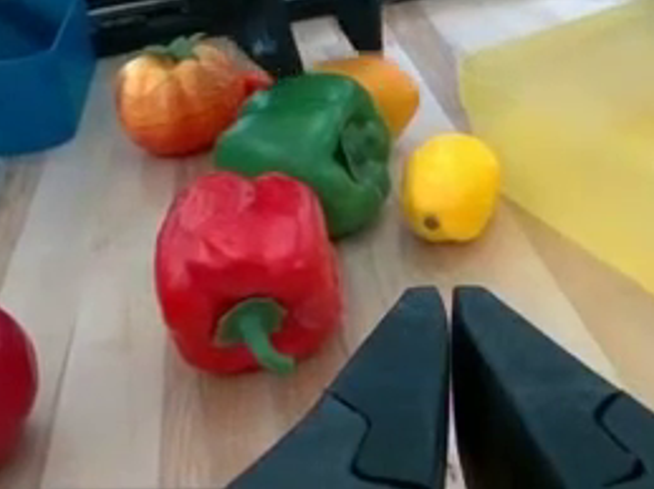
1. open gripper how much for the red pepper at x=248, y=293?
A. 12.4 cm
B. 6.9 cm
B
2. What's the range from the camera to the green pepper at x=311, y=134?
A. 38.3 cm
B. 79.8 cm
A
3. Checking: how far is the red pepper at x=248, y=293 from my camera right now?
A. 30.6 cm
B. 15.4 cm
A
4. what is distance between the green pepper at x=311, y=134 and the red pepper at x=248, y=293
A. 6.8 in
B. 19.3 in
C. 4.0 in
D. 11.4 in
C
